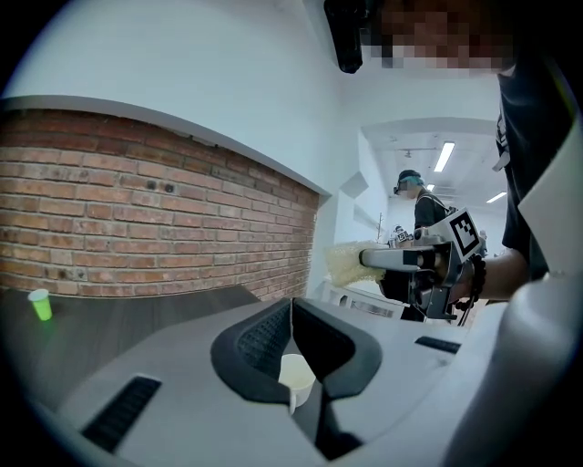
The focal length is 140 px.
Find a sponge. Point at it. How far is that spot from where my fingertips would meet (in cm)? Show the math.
Where the fingertips would meet: at (301, 294), depth ≈ 11.0 cm
Sponge: at (342, 264), depth ≈ 18.1 cm
Ahead = object depth - fingertip depth = 18.1 - 11.0 = 7.1 cm
Right of the fingertips ≈ 6.1 cm
Down from the fingertips ≈ -0.7 cm
Straight-line distance = √(ahead² + right² + down²) = √(7.1² + 6.1² + (-0.7)²) = 9.4 cm
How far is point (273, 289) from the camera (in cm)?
96.4
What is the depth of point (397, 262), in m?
0.153
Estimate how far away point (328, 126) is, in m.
1.036
